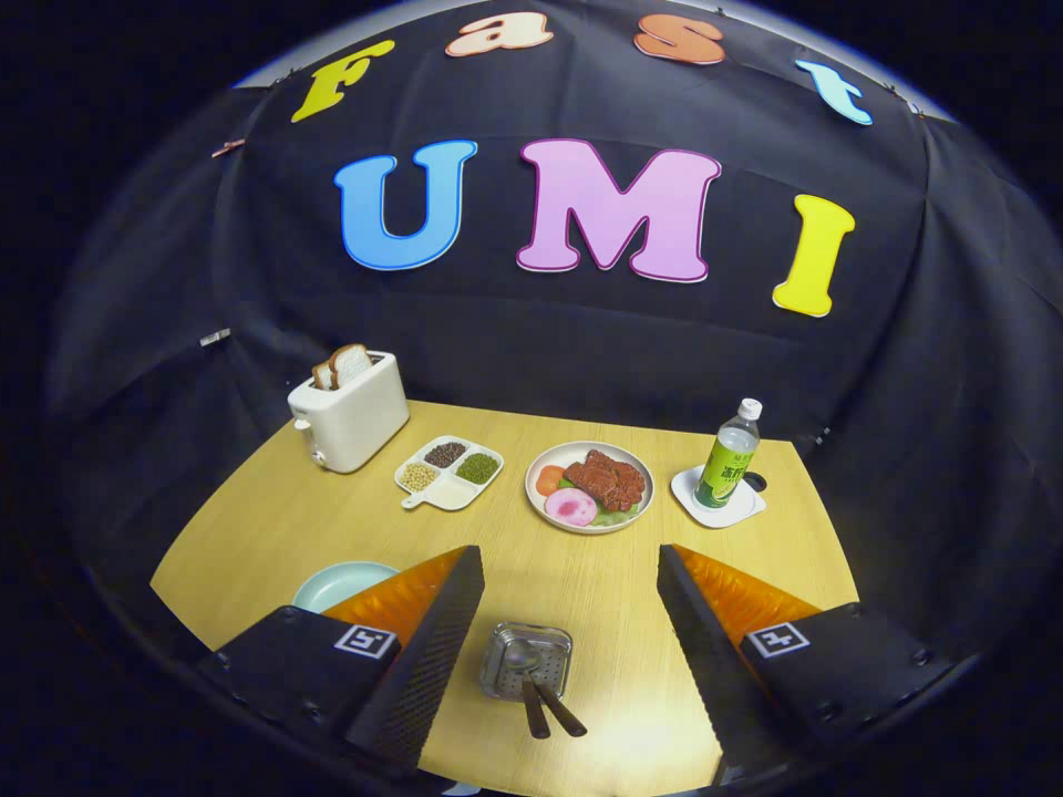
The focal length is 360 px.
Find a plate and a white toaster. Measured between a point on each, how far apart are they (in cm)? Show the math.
Plate: at (570, 452), depth ≈ 63.9 cm
White toaster: at (353, 416), depth ≈ 53.7 cm
Difference across the image ≈ 37.7 cm
Depth difference = 63.9 - 53.7 = 10.2 cm
Total distance = √(difference across the image² + depth difference²) = √(37.7² + 10.2²) = 39.1 cm
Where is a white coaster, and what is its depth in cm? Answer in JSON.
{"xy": [747, 505], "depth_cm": 50.8}
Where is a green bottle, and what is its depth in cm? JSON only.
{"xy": [738, 438], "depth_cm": 43.3}
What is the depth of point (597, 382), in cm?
73.0
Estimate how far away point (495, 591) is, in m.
0.39
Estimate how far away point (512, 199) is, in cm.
51.2
